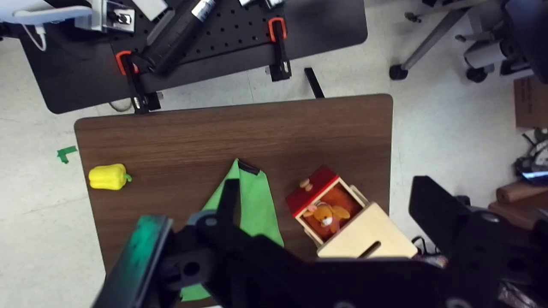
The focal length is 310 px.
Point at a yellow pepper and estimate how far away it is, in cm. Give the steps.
Location: (108, 176)
Endpoints: (108, 165), (111, 190)
Apparent size = √((111 − 108)² + (190 − 165)²) = 25 px
Physical size ≈ 4.9 cm
Depth = focal length × physical size / apparent size = 310 × 4.9 / 25 = 60.8 cm
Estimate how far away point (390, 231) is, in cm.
58.3
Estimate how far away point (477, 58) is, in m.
0.898
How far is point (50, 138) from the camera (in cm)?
123.0
